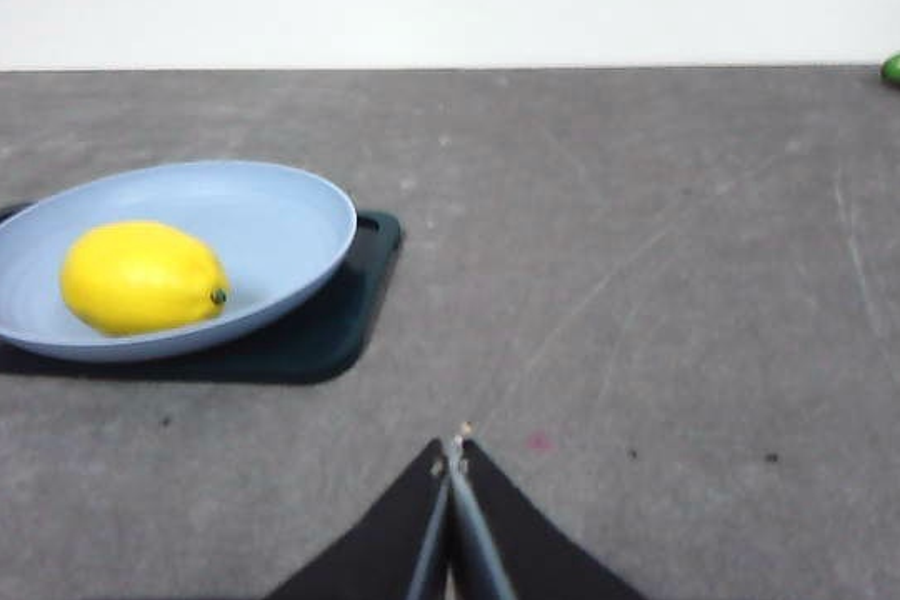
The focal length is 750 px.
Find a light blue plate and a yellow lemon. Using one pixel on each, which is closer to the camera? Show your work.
Light blue plate: pixel (280, 217), depth ~ 45.0 cm
Yellow lemon: pixel (145, 277), depth ~ 32.8 cm
Compare the depths: 32.8 < 45.0
Closer: yellow lemon
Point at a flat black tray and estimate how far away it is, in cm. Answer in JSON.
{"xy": [342, 324], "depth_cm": 37.2}
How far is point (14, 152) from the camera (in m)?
0.60
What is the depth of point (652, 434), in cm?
30.8
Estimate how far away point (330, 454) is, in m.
0.31
